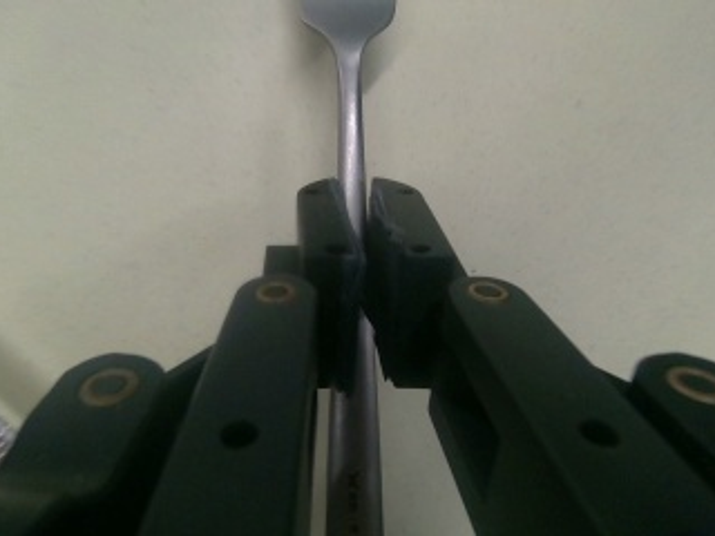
nearer the camera? the spot at pixel (606, 313) or the spot at pixel (16, 282)
a) the spot at pixel (16, 282)
b) the spot at pixel (606, 313)
=> a)
Tell me the distance from the viewpoint to the spot at pixel (427, 450).
a) 230 millimetres
b) 667 millimetres
c) 135 millimetres
d) 391 millimetres
=> c)
How far away from the viewer does the spot at pixel (293, 224) sit?
a) 256 millimetres
b) 180 millimetres
c) 90 millimetres
d) 127 millimetres
=> d)
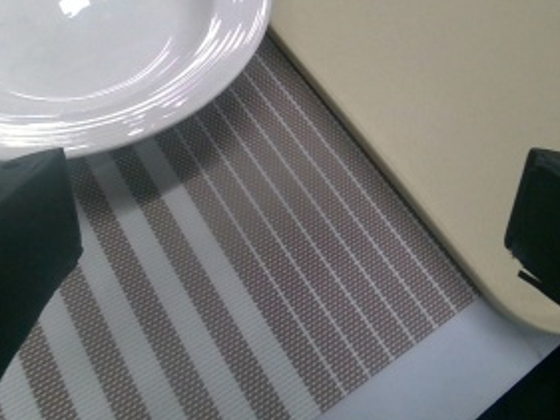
nearer the camera? the spot at pixel (333, 104) or the spot at pixel (236, 399)
a) the spot at pixel (236, 399)
b) the spot at pixel (333, 104)
=> a)
Tell me the distance from the viewpoint to the spot at pixel (90, 102).
a) 96 millimetres
b) 208 millimetres
=> b)
How far away from the viewer does the spot at pixel (473, 227) sit?
a) 842 millimetres
b) 424 millimetres
c) 213 millimetres
=> c)
